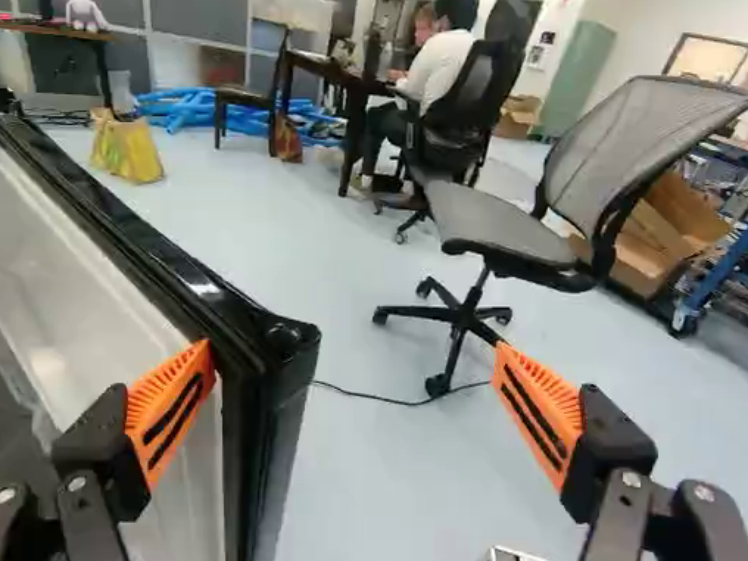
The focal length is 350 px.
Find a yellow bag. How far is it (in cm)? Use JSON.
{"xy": [127, 150], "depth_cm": 195.6}
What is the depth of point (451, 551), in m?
0.82
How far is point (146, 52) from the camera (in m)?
2.91
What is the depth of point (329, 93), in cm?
421.1
